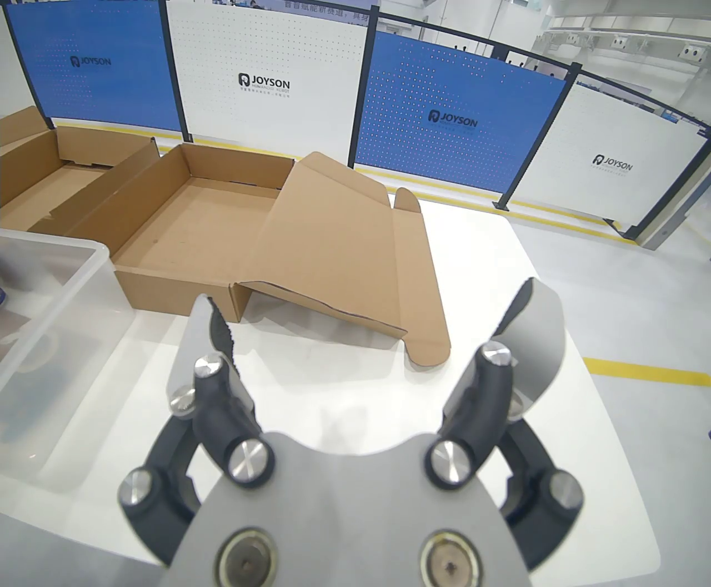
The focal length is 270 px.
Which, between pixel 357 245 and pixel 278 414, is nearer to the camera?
pixel 278 414

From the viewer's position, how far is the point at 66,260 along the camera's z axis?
25.8cm

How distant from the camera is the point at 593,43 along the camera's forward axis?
2.134m

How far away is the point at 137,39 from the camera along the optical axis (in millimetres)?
1798

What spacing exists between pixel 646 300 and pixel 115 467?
2.675 m

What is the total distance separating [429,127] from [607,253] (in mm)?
1771

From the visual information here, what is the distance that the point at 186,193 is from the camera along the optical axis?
472mm

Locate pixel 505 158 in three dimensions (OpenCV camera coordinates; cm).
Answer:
(125.5, -103.4, 217.1)

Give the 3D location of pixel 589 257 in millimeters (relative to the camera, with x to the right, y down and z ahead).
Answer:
(1799, -190, 1973)

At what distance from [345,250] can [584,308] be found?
1827mm

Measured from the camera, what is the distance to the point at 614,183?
2.150m

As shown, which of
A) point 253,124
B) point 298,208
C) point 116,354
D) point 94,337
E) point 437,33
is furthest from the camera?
point 253,124

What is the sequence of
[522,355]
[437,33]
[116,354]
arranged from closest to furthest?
[522,355] < [116,354] < [437,33]

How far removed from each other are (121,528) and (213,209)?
1.376 feet

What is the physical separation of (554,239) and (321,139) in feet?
6.842

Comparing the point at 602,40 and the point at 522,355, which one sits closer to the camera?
the point at 522,355

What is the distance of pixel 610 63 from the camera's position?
210.3cm

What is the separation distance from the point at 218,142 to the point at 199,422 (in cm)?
287.4

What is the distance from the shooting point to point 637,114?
5.822 ft

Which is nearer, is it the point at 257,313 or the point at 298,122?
the point at 257,313

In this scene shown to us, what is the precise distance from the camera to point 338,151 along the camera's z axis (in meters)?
2.299

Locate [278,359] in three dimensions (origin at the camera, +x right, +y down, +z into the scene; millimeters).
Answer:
(-85, 85, 294)

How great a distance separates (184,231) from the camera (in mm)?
404
